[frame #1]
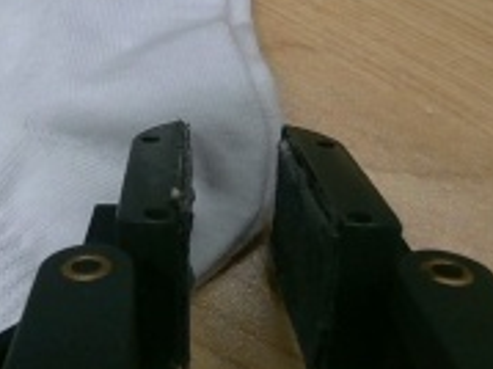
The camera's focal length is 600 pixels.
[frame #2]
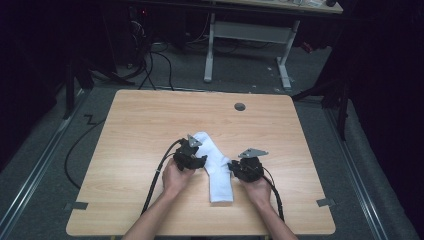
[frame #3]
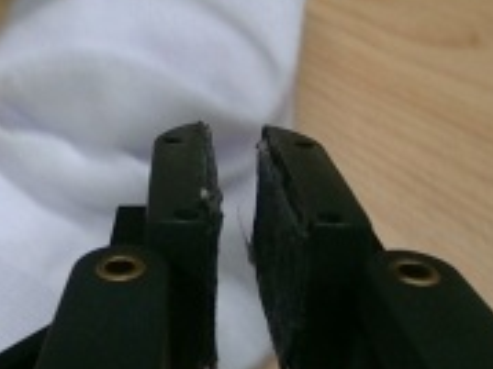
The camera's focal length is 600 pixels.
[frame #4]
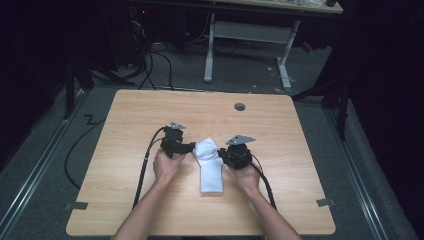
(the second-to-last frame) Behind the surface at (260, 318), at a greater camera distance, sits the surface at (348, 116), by 35 millimeters.
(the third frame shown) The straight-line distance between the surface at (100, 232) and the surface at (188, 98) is 40 millimeters.
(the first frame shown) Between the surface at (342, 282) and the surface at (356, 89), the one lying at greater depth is the surface at (356, 89).
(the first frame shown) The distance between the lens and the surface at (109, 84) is 110 millimeters.
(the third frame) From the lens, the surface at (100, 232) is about 143 millimeters away.
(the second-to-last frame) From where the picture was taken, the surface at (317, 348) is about 78 millimeters away.
